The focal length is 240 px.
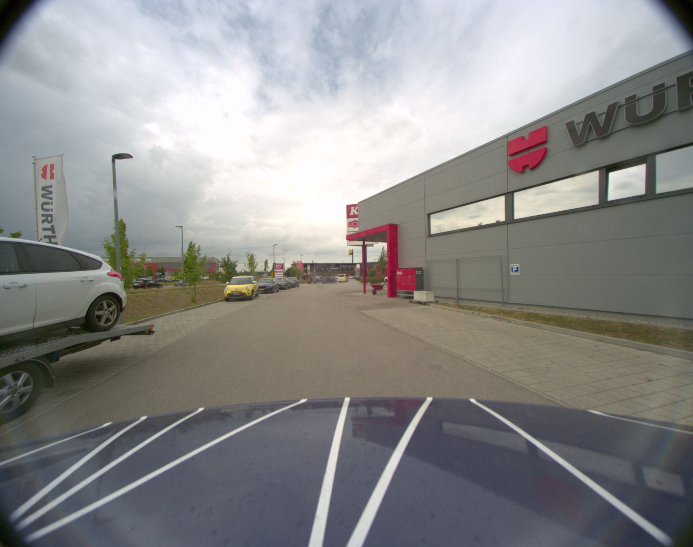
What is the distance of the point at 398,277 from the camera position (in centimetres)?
1346

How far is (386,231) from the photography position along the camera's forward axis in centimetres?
1426

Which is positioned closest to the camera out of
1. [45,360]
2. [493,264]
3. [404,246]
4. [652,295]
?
[45,360]

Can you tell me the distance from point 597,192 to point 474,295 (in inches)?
198

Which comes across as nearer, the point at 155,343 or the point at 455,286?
the point at 155,343

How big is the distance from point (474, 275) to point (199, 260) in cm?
2199

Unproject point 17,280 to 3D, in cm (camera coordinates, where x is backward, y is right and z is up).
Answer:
(-298, -405, -5)

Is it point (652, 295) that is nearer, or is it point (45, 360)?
point (45, 360)

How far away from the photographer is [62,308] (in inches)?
137

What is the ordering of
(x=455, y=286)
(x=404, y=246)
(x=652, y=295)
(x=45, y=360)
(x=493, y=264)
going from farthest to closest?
(x=404, y=246)
(x=455, y=286)
(x=493, y=264)
(x=652, y=295)
(x=45, y=360)

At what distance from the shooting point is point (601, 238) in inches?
279

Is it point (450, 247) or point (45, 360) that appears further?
point (450, 247)

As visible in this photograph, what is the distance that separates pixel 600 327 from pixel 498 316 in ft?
7.68

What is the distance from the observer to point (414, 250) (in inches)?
523

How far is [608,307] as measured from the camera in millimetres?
6992

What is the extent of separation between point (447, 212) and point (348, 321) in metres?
7.36

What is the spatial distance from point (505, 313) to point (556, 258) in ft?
7.78

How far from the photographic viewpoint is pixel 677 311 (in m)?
5.99

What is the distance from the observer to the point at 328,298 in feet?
52.6

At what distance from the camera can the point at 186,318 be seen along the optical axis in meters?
10.4

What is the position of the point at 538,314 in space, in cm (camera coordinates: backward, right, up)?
(-852, 668, -133)

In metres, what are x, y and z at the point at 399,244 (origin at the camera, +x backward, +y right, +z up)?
(-14.24, 3.05, 1.84)

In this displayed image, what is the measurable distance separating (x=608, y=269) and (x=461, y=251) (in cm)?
464
